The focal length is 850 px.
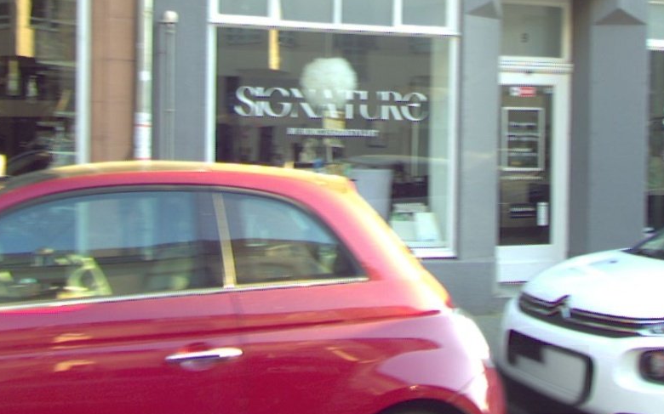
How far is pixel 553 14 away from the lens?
29.0ft

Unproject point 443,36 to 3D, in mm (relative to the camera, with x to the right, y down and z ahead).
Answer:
(1064, -1596, 8286)

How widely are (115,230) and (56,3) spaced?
195 inches

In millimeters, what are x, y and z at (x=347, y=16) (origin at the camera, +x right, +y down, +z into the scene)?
(129, -1644, 7571)

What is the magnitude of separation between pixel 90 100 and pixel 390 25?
2.76 metres

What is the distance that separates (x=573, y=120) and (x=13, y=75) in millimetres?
5525

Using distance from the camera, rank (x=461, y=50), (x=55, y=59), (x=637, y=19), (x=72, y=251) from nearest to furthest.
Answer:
(x=72, y=251) < (x=55, y=59) < (x=461, y=50) < (x=637, y=19)

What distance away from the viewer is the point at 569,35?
8.90 meters

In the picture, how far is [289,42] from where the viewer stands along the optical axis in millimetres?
12260

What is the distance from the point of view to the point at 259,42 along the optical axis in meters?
12.2

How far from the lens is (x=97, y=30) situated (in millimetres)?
6756

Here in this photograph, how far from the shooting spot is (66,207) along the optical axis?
2.95 m

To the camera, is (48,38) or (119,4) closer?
(119,4)

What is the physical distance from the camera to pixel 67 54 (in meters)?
7.30

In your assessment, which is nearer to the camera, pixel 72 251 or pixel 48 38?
pixel 72 251

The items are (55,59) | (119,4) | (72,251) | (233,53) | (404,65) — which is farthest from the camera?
(404,65)

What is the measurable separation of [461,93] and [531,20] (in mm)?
1442

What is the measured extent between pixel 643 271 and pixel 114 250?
2551 mm

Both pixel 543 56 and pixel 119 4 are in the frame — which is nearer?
pixel 119 4

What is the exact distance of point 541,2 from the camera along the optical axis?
898cm

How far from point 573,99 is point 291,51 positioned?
5100 mm

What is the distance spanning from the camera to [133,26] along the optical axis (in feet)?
22.5

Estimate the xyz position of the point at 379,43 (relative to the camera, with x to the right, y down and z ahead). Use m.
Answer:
(0.66, -2.29, 12.34)
